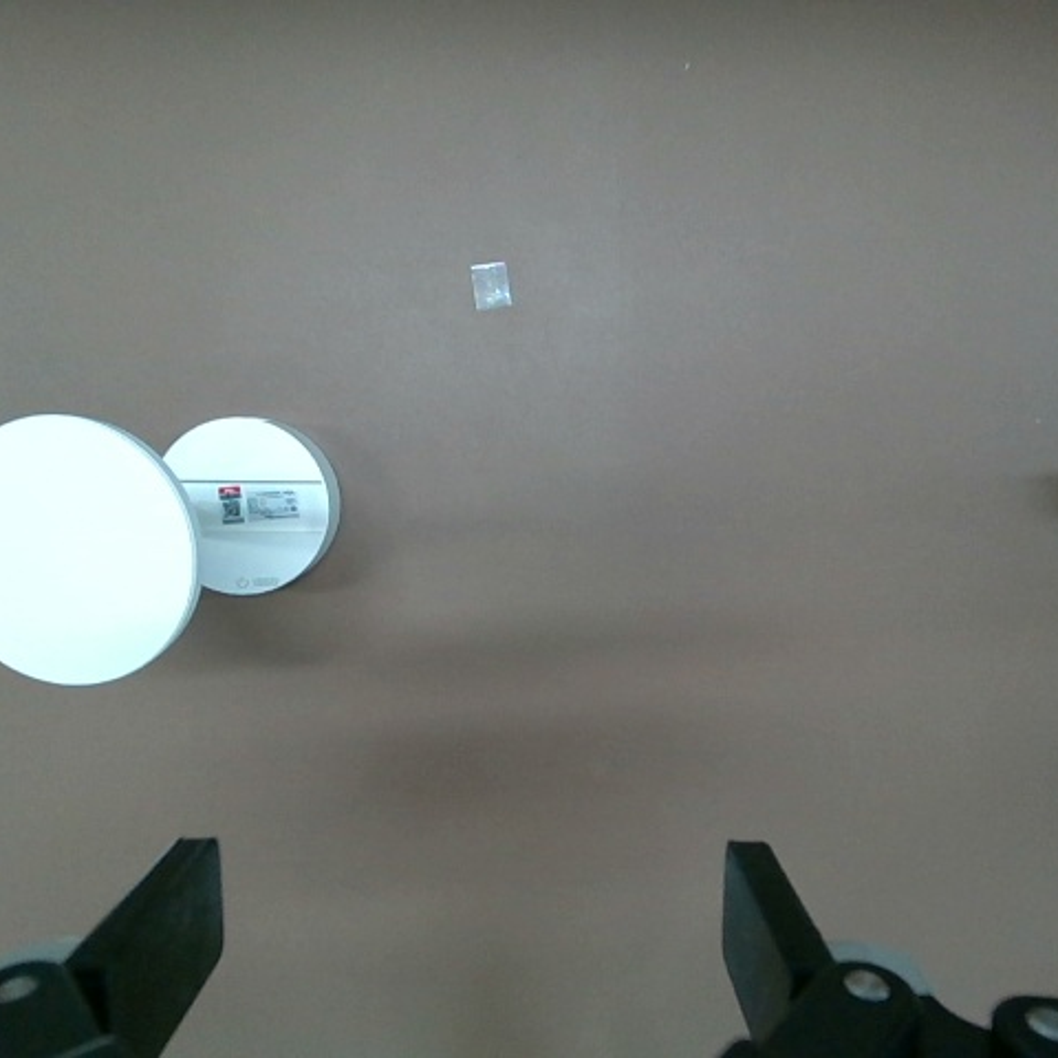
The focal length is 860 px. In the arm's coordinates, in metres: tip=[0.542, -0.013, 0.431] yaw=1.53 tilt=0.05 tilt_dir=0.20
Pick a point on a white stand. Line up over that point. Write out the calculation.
White stand: at (265, 497)
Spot straight below the gripper: (507, 541)
Gap right in the image ≈ -0.160 m
Gap up in the image ≈ 0.037 m
Image right, in the arm's axes = (cos(yaw), sin(yaw)) = (cos(1.53), sin(1.53)) = (0.041, 0.999)
Image up, in the arm's axes = (-sin(yaw), cos(yaw)) = (-0.999, 0.041)
Move = gap right × image right + gap up × image up = -0.160 × (0.041, 0.999) + 0.037 × (-0.999, 0.041) = (-0.044, -0.158) m
Target = tip + move = (0.542, -0.013) + (-0.044, -0.158) = (0.498, -0.171) m
Length of the move = √((-0.044)² + (-0.158)²) = 0.164 m
Already lined up (within 0.02 m)? 0.164 ≥ 0.02, so no
